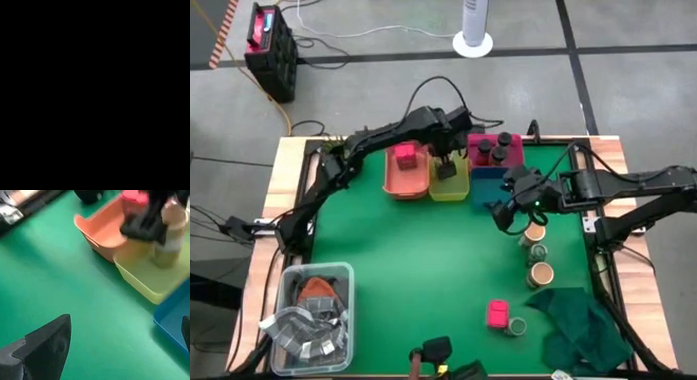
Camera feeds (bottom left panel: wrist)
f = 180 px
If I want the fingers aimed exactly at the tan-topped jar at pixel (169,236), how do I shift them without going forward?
9.0 centimeters right / 3.6 centimeters up
